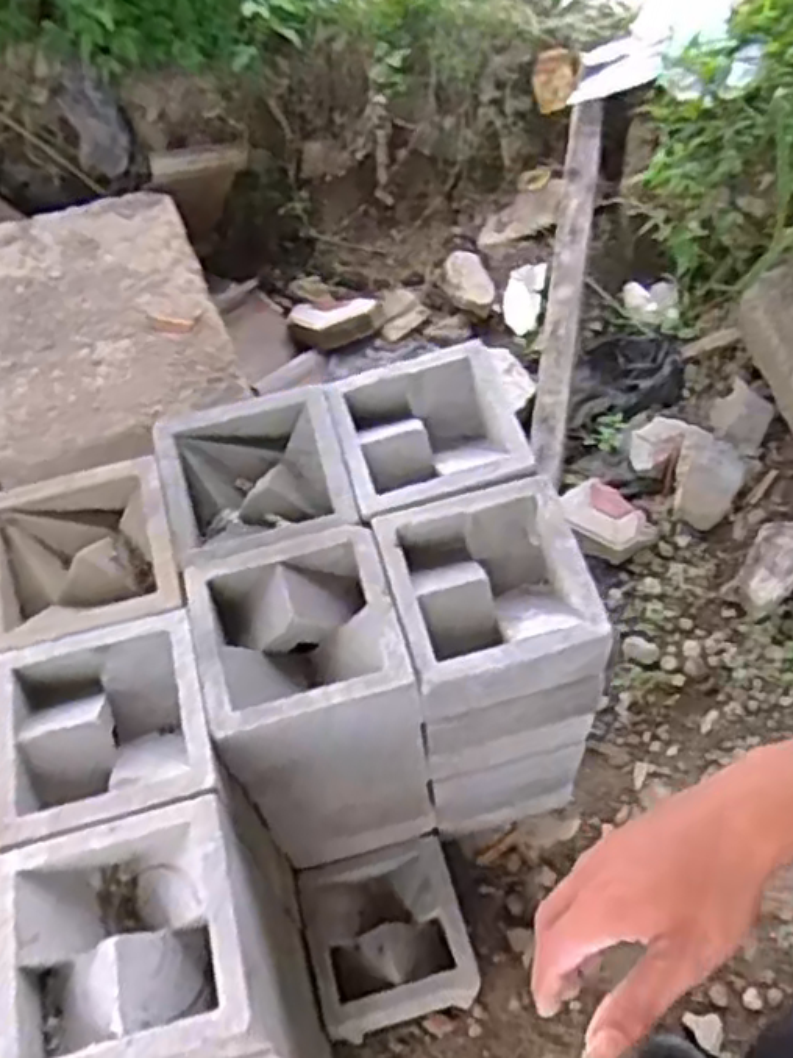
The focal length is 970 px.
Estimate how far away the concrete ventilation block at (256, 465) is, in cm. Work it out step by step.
Edges: (163, 496), (340, 452)
True size ≈ 20.4 cm
Size in pixels = √((340 − 163)² + (496 − 452)²) = 182 px
Distance = focal length × true size ÷ size in pixels = 970 × 20.4 ÷ 182 = 108.7 cm
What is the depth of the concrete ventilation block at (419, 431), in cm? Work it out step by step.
Edges: (342, 456), (515, 407)
True size ≈ 20.6 cm
Size in pixels = √((515 − 342)² + (456 − 407)²) = 180 px
Distance = focal length × true size ÷ size in pixels = 970 × 20.6 ÷ 180 = 111.0 cm
